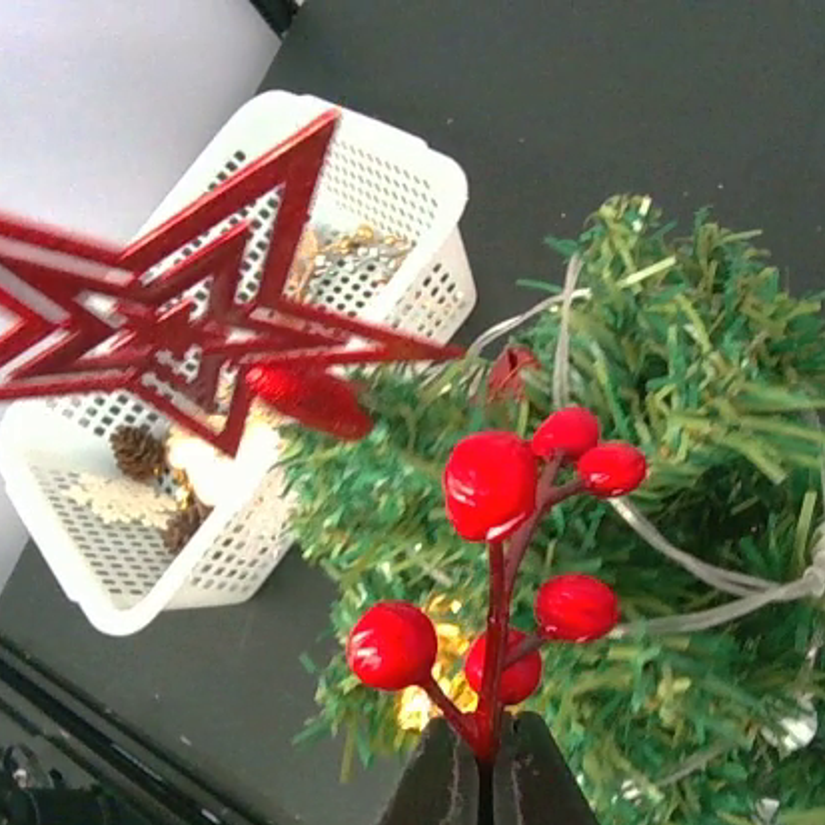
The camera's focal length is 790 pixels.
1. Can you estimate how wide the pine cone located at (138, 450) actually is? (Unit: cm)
3.7
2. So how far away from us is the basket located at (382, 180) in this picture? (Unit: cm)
52.7
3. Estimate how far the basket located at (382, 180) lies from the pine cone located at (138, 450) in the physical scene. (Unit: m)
0.282
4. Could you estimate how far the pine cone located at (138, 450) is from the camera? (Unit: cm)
61.3
